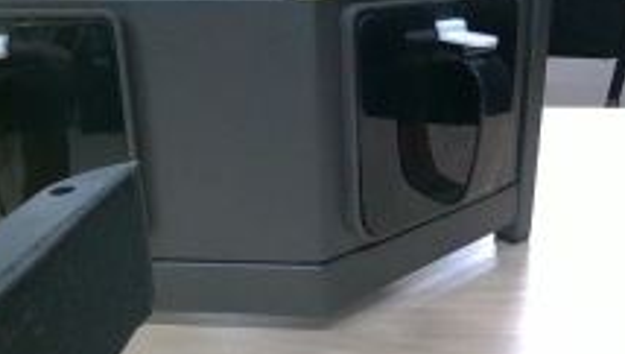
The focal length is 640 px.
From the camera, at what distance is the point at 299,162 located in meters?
0.229

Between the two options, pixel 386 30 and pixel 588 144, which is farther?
pixel 588 144

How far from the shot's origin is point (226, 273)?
0.252 m

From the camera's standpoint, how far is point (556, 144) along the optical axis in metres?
0.482

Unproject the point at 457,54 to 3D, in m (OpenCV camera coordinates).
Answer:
(0.055, -0.047, 0.236)

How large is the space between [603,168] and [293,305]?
0.281 meters

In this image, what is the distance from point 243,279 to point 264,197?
0.117 feet

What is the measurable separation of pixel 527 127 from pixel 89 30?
0.189m

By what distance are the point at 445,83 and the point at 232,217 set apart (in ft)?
0.312

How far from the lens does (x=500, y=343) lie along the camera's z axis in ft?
0.810

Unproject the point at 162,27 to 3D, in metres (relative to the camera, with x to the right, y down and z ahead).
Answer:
(-0.050, -0.051, 0.222)

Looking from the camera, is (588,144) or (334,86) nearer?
(334,86)

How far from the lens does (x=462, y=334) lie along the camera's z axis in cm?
25.4

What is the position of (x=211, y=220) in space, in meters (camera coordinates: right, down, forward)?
(-0.037, 0.016, 0.246)

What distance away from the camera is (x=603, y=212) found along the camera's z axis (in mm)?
361

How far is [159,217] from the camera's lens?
0.822 feet

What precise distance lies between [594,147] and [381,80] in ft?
1.002

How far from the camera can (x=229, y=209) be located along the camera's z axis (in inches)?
9.53

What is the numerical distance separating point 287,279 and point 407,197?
2.25 inches

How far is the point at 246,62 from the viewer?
219 millimetres
